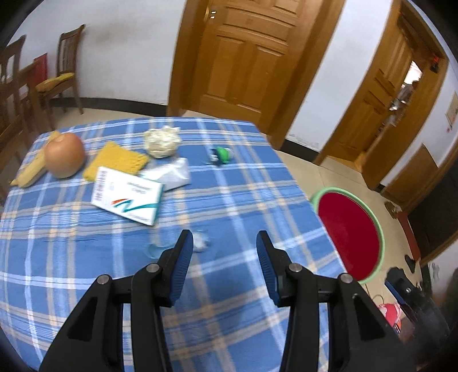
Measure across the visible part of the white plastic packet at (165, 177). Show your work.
Physical size ≈ 3.5 cm
Edges: (162, 164), (169, 190)
Size in the image = √((169 - 162)² + (190 - 164)²) = 27 px
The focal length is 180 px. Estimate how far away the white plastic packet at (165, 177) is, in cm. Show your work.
Depth = focal length · physical size / size in the image = 180 · 3.5 / 27 = 23.3 cm
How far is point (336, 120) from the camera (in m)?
1.113
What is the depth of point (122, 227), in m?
0.179
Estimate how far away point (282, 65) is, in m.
1.065
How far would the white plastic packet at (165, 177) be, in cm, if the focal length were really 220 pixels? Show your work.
Depth = focal length · physical size / size in the image = 220 · 3.5 / 27 = 28.5 cm
